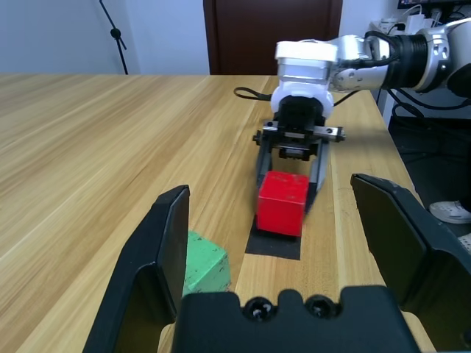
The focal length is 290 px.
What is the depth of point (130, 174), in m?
0.377
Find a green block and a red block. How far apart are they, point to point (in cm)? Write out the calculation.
Green block: pixel (208, 273), depth ≈ 19.8 cm
Red block: pixel (283, 190), depth ≈ 25.6 cm
Difference in the image plane ≈ 8.1 cm
Depth difference = 25.6 − 19.8 = 5.8 cm
Total distance = √(difference in the image plane² + depth difference²) = √(8.1² + 5.8²) = 10.0 cm
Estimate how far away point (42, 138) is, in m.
0.476
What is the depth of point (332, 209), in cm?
30.7
